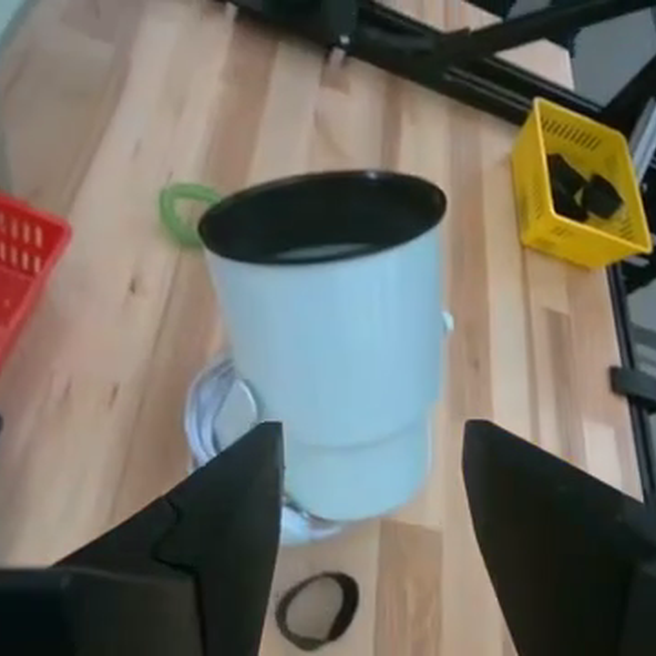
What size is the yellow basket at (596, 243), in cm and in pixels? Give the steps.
True span ≈ 16.9 cm
Edge pixels: (552, 102), (593, 267)
Span in pixels = √((593 - 552)² + (267 - 102)²) = 170 px
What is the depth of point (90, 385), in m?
0.36
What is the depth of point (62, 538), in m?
0.32
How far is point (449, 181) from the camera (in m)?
0.56
